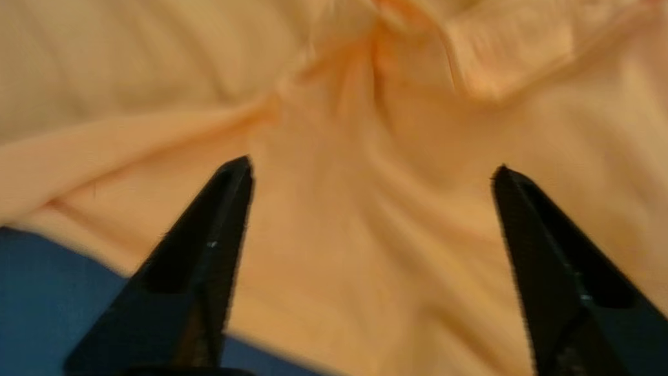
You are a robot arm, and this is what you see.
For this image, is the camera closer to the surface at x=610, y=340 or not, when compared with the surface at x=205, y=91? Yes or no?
yes

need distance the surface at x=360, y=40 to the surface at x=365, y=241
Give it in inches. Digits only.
3.4

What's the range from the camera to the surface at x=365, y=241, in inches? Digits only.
7.2

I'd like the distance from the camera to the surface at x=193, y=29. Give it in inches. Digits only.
7.4

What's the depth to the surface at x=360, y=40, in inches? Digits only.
7.0

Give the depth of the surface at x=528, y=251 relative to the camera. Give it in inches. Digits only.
3.9

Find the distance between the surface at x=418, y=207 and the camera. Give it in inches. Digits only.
7.0

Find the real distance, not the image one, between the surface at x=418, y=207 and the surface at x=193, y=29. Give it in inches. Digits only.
5.1

